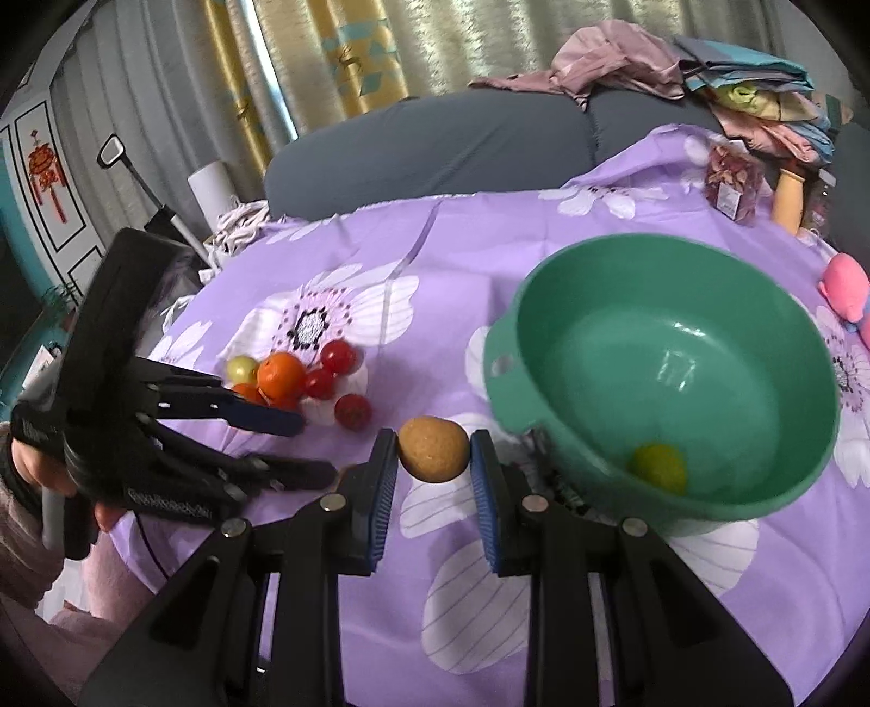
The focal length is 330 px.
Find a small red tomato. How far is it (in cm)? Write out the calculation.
Location: (352, 408)
Edge pixels: (345, 427), (361, 395)
Apparent span = sqrt((361 - 345)^2 + (427 - 395)^2) = 36 px
True span ≈ 2.6 cm
Depth = focal length * true span / apparent span = 330 * 2.6 / 36 = 23.8 cm
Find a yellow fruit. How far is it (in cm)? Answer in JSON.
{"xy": [659, 465], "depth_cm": 13.1}
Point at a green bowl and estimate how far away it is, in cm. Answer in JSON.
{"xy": [629, 342], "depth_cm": 22.4}
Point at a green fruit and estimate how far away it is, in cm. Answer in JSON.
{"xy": [240, 366], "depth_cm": 28.7}
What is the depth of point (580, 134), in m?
0.469
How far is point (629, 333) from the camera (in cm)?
22.7
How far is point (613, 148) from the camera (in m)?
0.449
